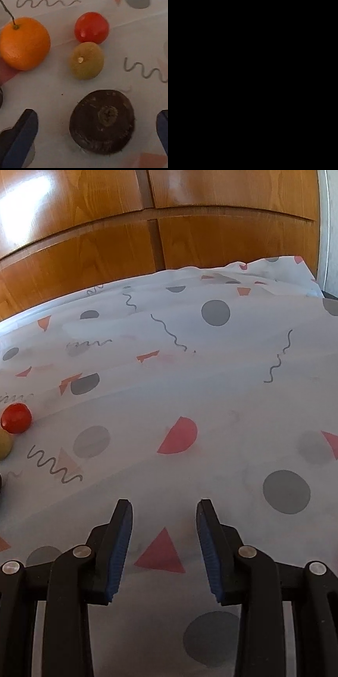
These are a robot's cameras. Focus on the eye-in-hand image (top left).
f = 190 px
front-most of the yellow-green fruit seen at x=85, y=60, the dark brown round fruit seen at x=102, y=121 - the dark brown round fruit
object width the yellow-green fruit seen at x=85, y=60 - 26 millimeters
the orange seen at x=24, y=42 camera distance - 124 millimeters
the red tomato seen at x=91, y=27 depth estimate - 149 millimeters
